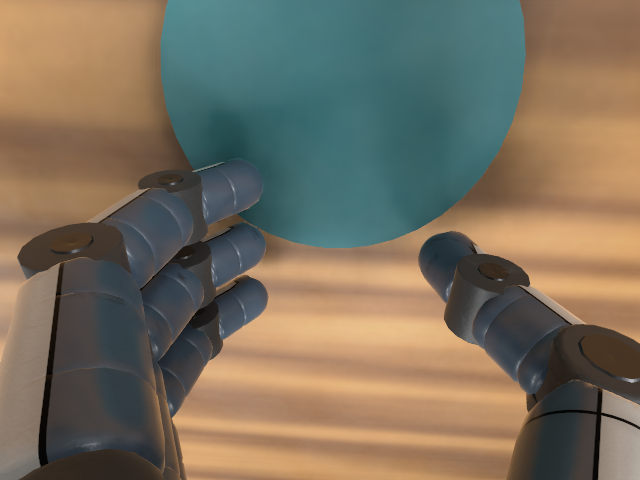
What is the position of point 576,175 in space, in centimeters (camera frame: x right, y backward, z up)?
(9.4, -14.3, 2.4)

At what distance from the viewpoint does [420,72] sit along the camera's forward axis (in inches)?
4.55

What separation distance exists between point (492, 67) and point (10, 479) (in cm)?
13.4

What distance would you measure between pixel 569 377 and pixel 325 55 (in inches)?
4.03

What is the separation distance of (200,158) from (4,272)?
0.394 ft

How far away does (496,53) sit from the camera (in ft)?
0.368

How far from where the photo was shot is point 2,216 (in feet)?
0.529

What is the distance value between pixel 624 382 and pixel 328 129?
0.099 m

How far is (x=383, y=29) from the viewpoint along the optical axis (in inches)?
4.34

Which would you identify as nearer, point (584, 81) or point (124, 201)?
point (124, 201)

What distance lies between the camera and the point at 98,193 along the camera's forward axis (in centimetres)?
15.4

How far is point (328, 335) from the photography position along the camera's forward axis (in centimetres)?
19.0

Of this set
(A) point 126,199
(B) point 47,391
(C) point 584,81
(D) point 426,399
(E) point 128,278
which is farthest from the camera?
(D) point 426,399

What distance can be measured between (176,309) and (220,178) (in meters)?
0.038

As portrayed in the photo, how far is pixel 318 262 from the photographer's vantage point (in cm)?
16.8

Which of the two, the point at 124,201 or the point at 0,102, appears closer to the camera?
the point at 124,201

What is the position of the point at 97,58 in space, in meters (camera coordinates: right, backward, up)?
(-0.073, -0.128, 0.060)

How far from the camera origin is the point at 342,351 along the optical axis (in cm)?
19.6

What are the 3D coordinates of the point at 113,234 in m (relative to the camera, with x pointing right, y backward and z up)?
(-0.041, -0.077, 0.001)

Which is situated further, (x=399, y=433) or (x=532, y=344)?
(x=399, y=433)

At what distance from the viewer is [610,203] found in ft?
0.487

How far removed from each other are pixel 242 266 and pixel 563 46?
0.123m

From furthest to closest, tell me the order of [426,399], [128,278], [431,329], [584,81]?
[426,399] → [431,329] → [584,81] → [128,278]
